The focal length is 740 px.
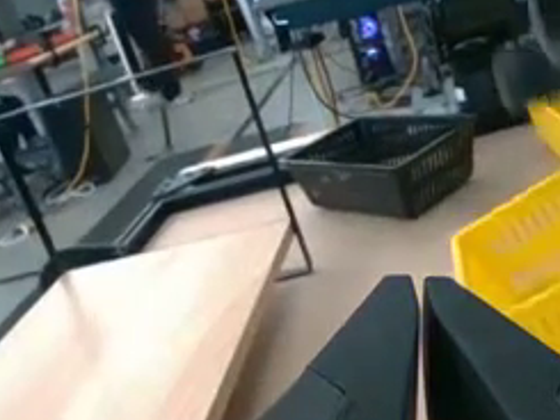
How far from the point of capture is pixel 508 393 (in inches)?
2.68

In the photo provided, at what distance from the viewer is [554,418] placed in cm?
6.3

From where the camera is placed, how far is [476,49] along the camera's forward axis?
2.449 ft

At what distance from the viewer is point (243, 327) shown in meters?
0.496

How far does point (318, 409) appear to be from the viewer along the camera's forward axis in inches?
2.63

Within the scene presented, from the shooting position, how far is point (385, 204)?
2.303 ft

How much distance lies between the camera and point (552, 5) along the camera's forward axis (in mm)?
309
